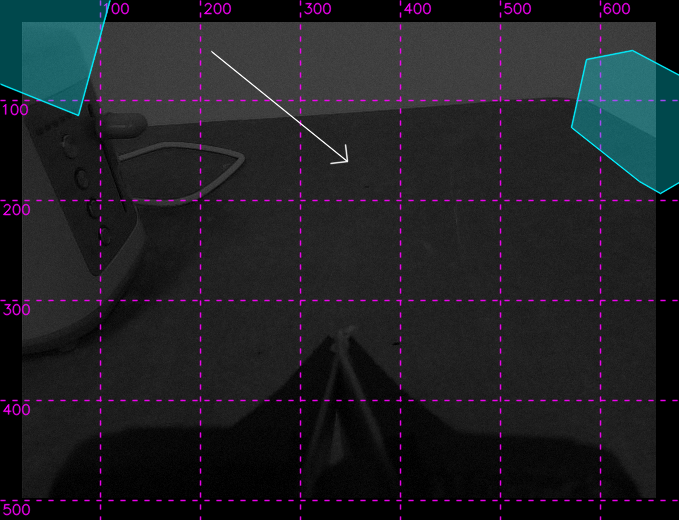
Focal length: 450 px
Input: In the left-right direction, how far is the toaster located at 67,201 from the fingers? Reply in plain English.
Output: Should be 7 inches left.
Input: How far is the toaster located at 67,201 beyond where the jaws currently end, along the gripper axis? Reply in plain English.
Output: Around 6 inches to go.
